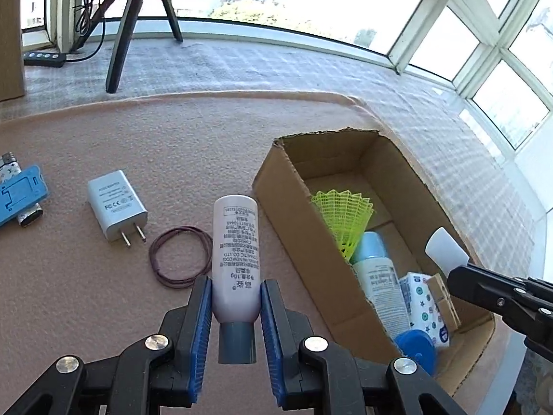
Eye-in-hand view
If the robot picked up the white charger, which way would it have to carry it in the image to reach the blue lid, down or up?

down

In image coordinates, is the blue lid located right or left of the cardboard box at x=285, y=197?

right

For the blue phone stand at x=8, y=208 to end up horizontally centred in the image, which way sideways does it need to move?

right

The white charger stays put while the white tube is moved to it. Is that move closer to the camera or farther from the camera?

farther

So to get the white tube to the blue lid, are we moving it closer to the camera or farther from the camera?

farther

Tell me: right or left, which way does the white charger have to move to be centred across the width of the photo?

right

Picture-wise, does getting the blue lid to the cardboard box at x=285, y=197 require moving it down or up?

up

